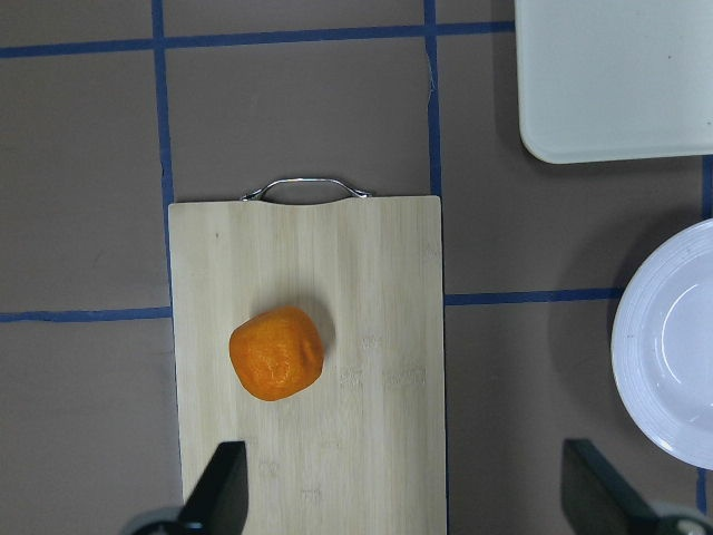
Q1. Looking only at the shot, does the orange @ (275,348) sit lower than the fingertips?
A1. No.

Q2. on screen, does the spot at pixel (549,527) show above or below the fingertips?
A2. Below.

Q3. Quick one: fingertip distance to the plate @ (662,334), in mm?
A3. 384 mm.

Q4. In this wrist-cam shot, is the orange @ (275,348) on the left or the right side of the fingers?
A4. Left.

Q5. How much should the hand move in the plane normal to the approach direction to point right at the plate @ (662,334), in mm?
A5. Right: 252 mm, down: 31 mm.

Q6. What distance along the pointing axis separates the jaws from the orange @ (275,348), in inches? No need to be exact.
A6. 9 in.

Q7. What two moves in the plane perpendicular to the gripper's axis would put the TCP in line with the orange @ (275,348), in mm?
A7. Left: 77 mm, down: 28 mm.

